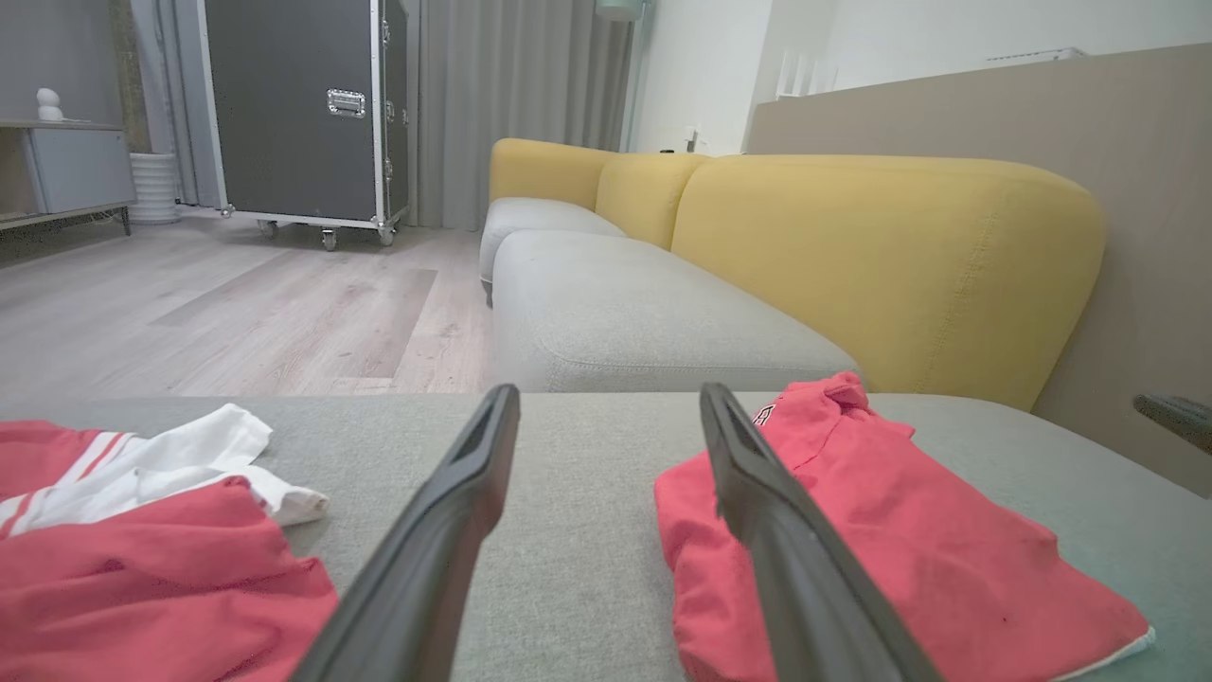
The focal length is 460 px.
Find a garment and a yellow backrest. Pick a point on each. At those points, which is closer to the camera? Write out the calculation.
Garment: pixel (953, 541), depth: about 23.1 cm
Yellow backrest: pixel (928, 257), depth: about 71.2 cm
Comparison: 23.1 < 71.2
Closer to the camera: garment
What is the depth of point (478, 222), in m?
3.372
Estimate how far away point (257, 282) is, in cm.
171.1
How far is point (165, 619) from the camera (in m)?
0.148
